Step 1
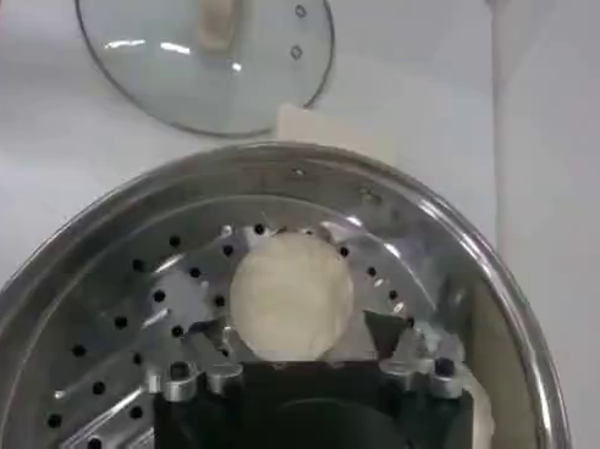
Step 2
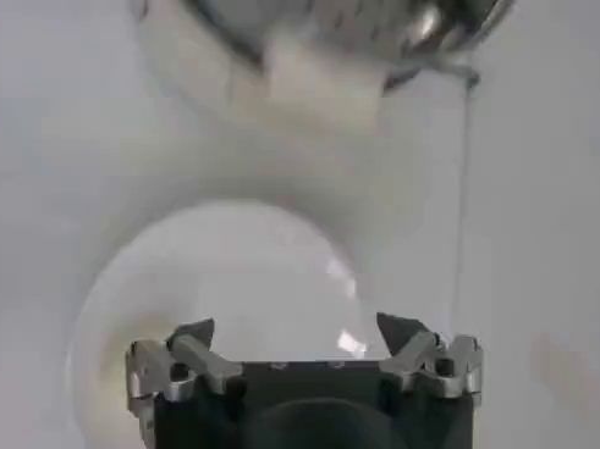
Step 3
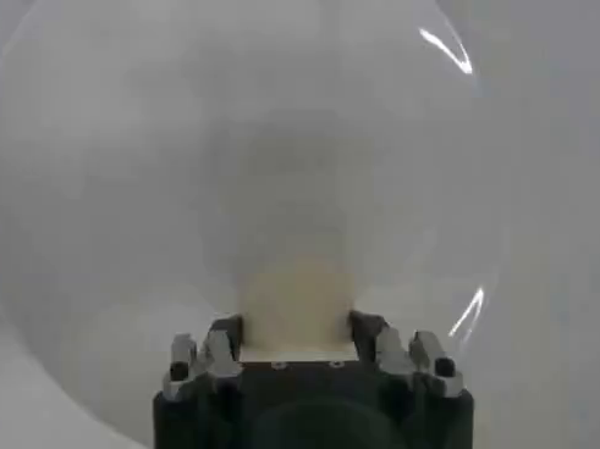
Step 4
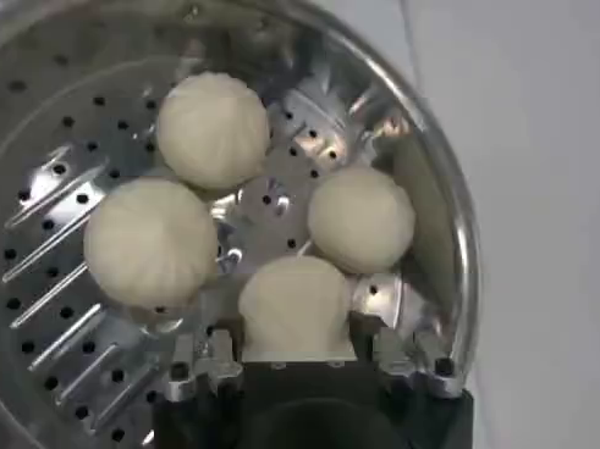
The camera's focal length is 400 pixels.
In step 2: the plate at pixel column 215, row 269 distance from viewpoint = 41.3 cm
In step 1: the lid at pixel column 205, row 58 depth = 42.8 cm
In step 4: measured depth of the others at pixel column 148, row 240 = 20.5 cm
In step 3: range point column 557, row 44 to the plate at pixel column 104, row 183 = 33.8 cm
